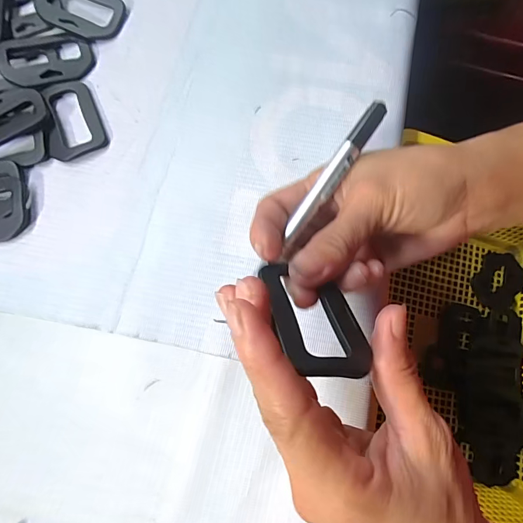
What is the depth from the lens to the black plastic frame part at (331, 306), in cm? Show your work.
Edges: (284, 264), (341, 377)
Real span parallel to the image plane: about 5.2 cm
Span in the image = sqrt((341 - 284)^2 + (377 - 264)^2) = 127 px
Focal length: about 390 px
Depth = focal length * real span / span in the image = 390 * 5.2 / 127 = 16.0 cm
